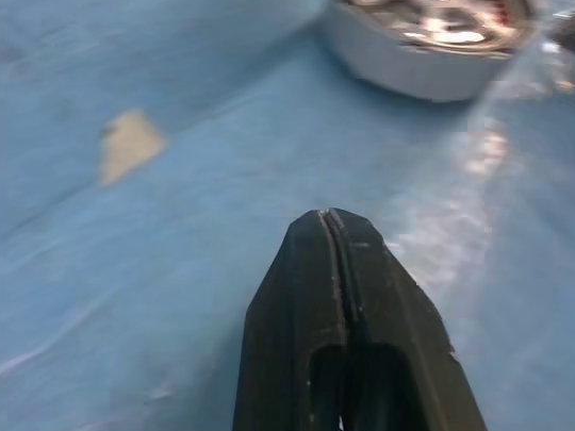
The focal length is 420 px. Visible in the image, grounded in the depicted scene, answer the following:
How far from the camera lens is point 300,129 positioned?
176 millimetres

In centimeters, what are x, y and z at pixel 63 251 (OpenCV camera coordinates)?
(-7.2, 1.2, 13.4)

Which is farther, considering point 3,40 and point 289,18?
point 289,18

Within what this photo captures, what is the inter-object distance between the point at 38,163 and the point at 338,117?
0.12 metres

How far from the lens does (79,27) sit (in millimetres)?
195

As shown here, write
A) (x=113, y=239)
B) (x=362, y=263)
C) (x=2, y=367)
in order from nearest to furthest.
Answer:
1. (x=362, y=263)
2. (x=2, y=367)
3. (x=113, y=239)

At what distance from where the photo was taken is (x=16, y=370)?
113 mm

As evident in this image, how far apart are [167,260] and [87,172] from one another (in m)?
0.05

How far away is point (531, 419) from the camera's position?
0.405 ft

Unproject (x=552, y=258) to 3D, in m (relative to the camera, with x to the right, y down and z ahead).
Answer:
(0.098, 0.016, 0.156)

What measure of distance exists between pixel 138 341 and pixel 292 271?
0.07 m

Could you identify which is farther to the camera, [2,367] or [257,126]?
[257,126]

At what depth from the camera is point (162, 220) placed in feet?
0.47

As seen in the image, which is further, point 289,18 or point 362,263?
point 289,18

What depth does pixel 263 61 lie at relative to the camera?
0.20 metres

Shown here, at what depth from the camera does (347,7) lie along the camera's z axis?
0.588 ft

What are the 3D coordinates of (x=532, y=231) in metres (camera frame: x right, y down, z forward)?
(0.094, 0.006, 0.162)

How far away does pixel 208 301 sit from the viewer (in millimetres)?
130

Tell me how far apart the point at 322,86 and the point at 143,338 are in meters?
0.13

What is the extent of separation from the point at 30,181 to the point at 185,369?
0.291ft

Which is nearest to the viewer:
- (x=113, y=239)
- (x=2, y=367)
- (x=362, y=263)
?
(x=362, y=263)

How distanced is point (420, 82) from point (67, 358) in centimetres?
16.8

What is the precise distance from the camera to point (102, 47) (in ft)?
0.62
